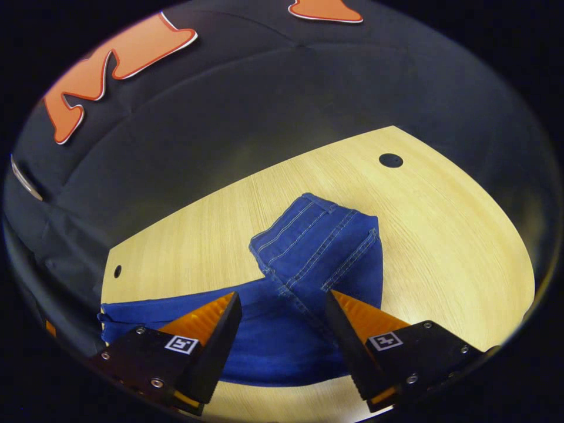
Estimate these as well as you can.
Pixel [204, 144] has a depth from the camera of 39.3cm.
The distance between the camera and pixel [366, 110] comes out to 40.8cm.
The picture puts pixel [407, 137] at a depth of 41.1cm.
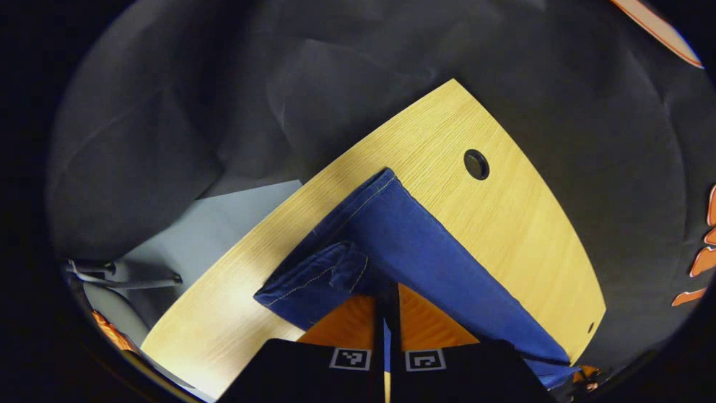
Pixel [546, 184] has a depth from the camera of 40.3cm.
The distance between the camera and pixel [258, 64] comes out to 41.5cm.
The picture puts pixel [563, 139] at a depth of 28.8cm.
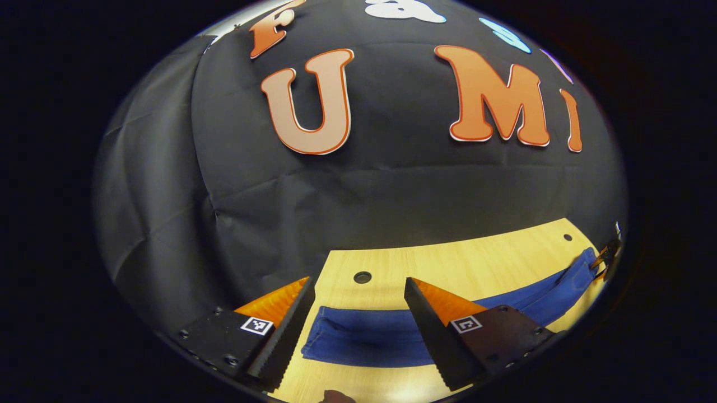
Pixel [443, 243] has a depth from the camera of 54.2cm.
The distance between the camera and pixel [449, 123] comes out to 32.3cm.
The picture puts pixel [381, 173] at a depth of 41.3cm.
